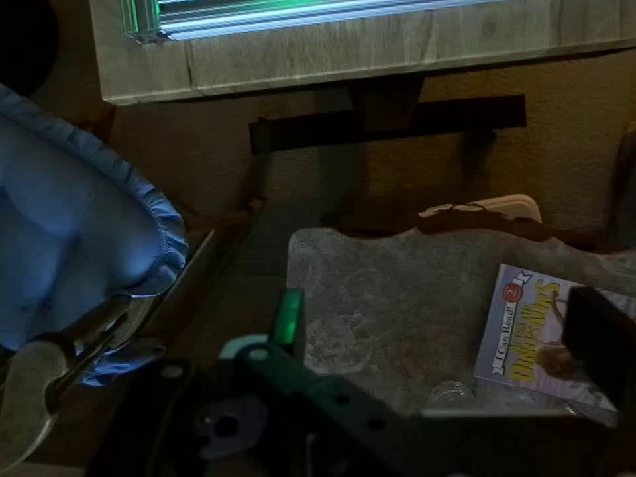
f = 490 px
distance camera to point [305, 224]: 48 inches.
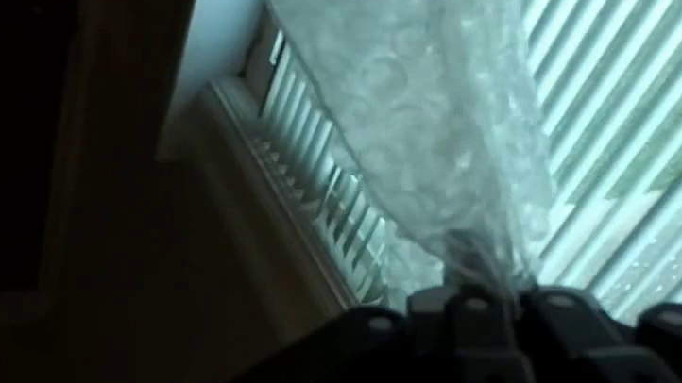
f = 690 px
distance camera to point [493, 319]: 5 inches.
